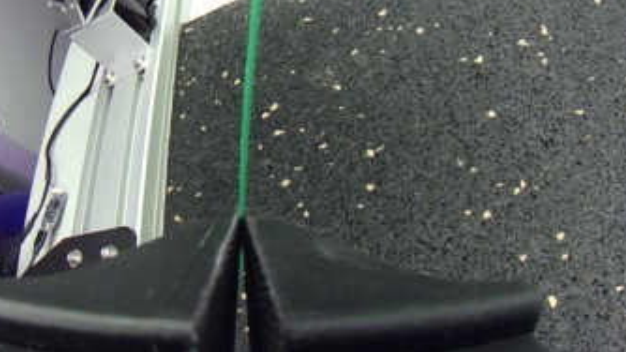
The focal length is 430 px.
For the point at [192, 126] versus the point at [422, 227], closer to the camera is the point at [422, 227].
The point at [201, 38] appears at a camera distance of thirty-seven centimetres.
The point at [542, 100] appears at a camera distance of twenty-two centimetres.
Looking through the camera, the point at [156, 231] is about twenty-nine centimetres away.
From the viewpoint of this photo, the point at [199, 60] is thirty-six centimetres away.
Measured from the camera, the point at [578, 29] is twenty-two centimetres away.
